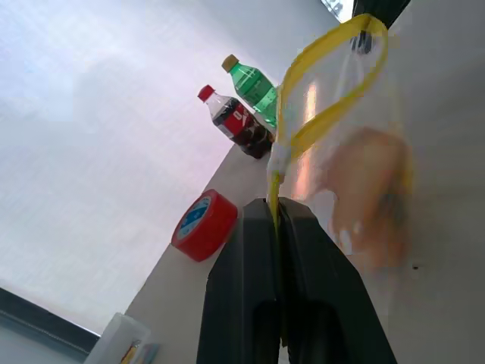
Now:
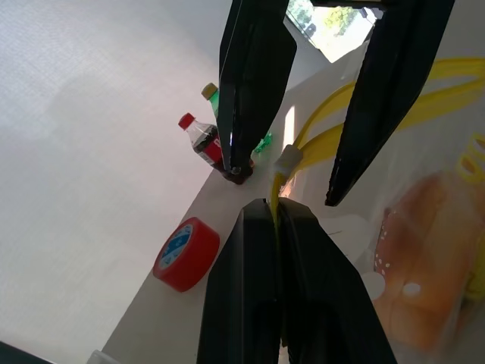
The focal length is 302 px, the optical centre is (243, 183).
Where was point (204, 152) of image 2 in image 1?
[224, 124]
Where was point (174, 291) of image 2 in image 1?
[191, 260]
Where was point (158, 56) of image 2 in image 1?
[179, 29]
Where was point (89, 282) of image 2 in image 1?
[112, 252]
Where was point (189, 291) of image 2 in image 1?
[205, 261]
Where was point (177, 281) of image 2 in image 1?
[194, 252]
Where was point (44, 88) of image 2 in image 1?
[68, 61]
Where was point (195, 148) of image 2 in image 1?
[215, 120]
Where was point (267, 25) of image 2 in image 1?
moved
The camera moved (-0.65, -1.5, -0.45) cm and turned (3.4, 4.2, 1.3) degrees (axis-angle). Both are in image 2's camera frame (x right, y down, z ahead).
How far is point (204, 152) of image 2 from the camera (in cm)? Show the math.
Same point in image 1: (224, 124)
Lens distortion: small
Without the rotation = (224, 124) rotated by (-3.4, -4.2, -1.3) degrees = (201, 143)
Parallax in y = 143 - 152 = -9 px, too small to triangulate
Estimated depth ≈ 53.5 cm
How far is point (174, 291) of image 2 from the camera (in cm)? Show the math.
Same point in image 1: (191, 260)
Lens distortion: small
Without the rotation = (191, 260) rotated by (-3.4, -4.2, -1.3) degrees = (169, 282)
Parallax in y = 282 - 291 = -9 px, too small to triangulate
Estimated depth ≈ 53.1 cm
